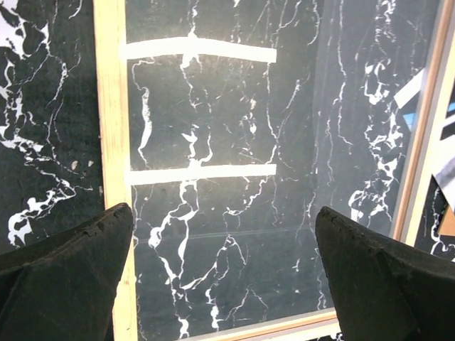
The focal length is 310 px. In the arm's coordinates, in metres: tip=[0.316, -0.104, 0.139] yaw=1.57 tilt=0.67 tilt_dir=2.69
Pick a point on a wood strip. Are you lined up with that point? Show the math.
Wood strip: at (441, 60)
Where the gripper would land if lowered vertically: (177, 155)
Offset right in the picture ≈ 0.267 m
Offset up in the picture ≈ 0.083 m
Picture right, in the arm's axes = (cos(yaw), sin(yaw)) = (cos(1.57), sin(1.57)) = (0.001, 1.000)
Picture up, in the arm's axes = (-sin(yaw), cos(yaw)) = (-1.000, 0.001)
Move = offset right × picture right + offset up × picture up = 0.267 × (0.001, 1.000) + 0.083 × (-1.000, 0.001) = (-0.083, 0.267) m
New position = tip + move = (0.316, -0.104) + (-0.083, 0.267) = (0.233, 0.163) m
Length of the move = √((-0.083)² + 0.267²) = 0.280 m
Lined up (within 0.02 m)? 0.280 ≥ 0.02, so no
